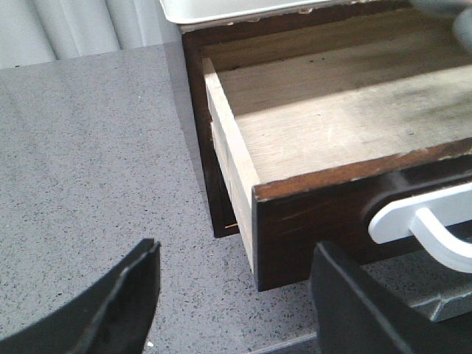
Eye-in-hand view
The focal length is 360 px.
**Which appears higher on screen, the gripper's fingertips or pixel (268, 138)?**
Pixel (268, 138) is higher in the image.

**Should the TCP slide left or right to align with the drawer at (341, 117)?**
Right, no doubt.

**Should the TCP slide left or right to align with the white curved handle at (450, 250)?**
Right, no doubt.

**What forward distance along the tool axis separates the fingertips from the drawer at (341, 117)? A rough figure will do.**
20 centimeters from the fingertips.

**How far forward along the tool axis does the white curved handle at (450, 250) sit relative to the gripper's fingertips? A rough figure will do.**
4 centimeters forward.

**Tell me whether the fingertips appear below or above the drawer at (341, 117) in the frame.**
In the frame, the fingertips are below the drawer at (341, 117).

